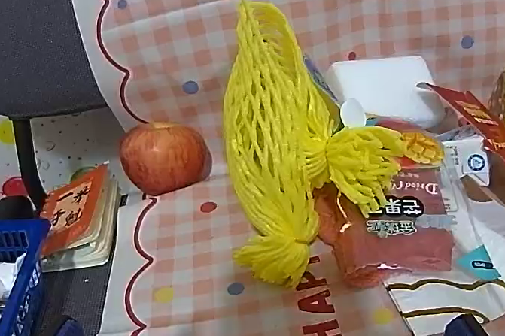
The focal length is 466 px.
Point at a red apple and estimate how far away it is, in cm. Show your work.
Location: (162, 158)
Edge pixels: (122, 169), (205, 141)
Apparent size = √((205 - 122)² + (169 - 141)²) = 88 px
Physical size ≈ 8.0 cm
Depth = focal length × physical size / apparent size = 466 × 8.0 / 88 = 42.4 cm
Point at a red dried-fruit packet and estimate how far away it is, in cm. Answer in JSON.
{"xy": [401, 231], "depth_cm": 27.5}
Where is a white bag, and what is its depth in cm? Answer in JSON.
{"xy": [469, 284], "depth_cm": 27.3}
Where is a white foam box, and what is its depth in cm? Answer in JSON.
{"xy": [382, 85], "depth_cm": 39.6}
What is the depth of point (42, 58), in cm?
38.5
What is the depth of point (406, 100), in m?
0.394
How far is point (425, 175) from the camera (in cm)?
30.7
